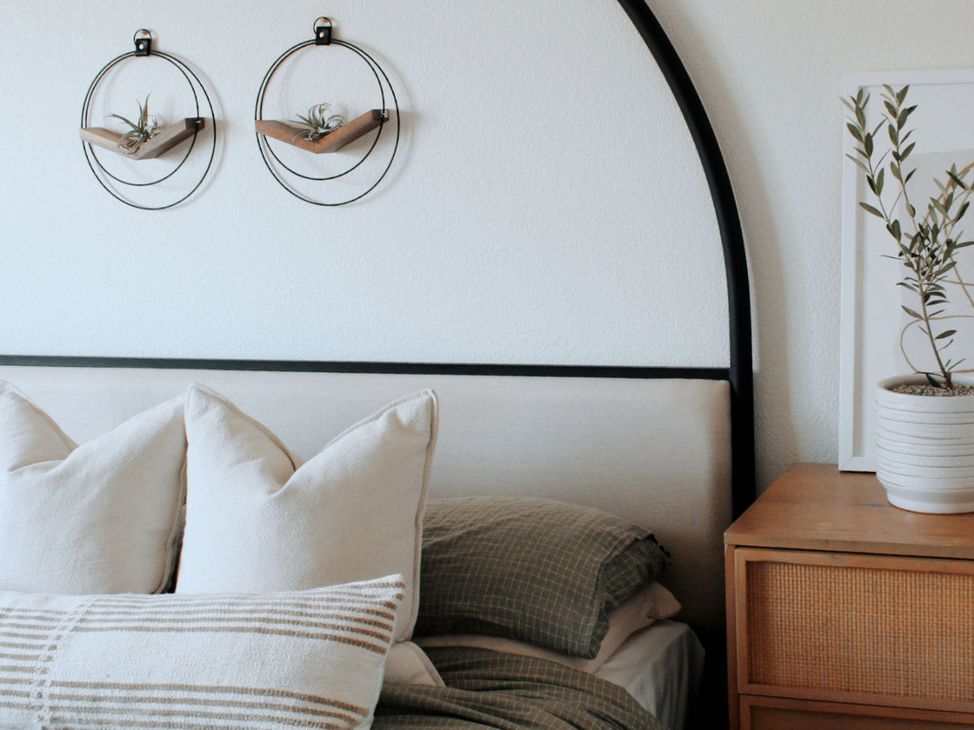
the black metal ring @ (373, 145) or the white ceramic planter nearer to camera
white ceramic planter
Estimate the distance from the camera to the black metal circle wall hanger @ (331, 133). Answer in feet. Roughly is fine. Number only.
7
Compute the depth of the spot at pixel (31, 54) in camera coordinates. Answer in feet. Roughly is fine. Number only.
8
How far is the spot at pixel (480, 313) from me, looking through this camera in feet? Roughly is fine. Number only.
7
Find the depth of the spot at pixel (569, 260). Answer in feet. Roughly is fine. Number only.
7
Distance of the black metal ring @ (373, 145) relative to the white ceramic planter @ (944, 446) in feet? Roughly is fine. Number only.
3
